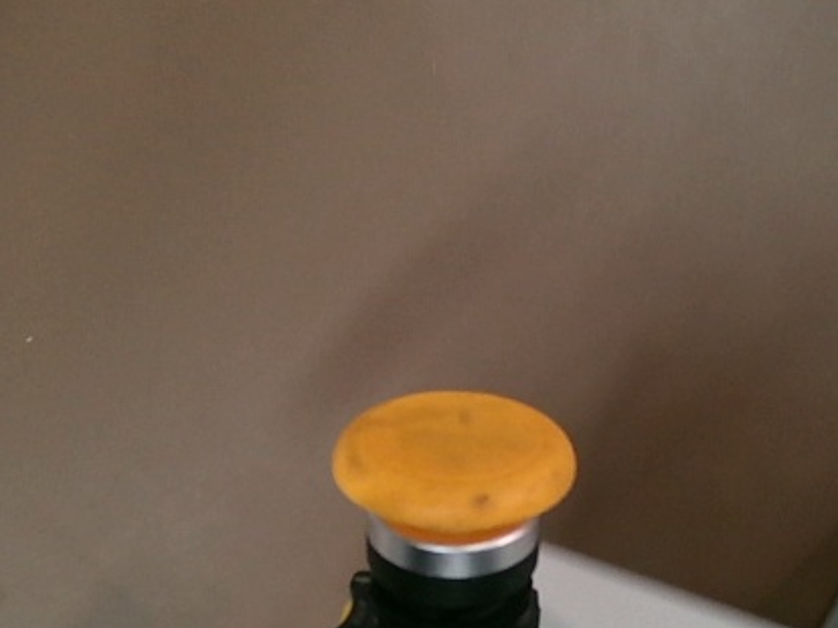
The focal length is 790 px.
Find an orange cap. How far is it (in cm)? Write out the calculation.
Position in the image: (452, 466)
Edge pixels: (332, 467), (573, 467)
Size in pixels = 573 - 332 = 241 px
Physical size ≈ 4.1 cm
Depth = focal length · physical size / size in pixels = 790 · 4.1 / 241 = 13.4 cm
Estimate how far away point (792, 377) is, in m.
0.43
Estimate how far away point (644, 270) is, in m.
0.42
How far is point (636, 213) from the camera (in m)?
0.42
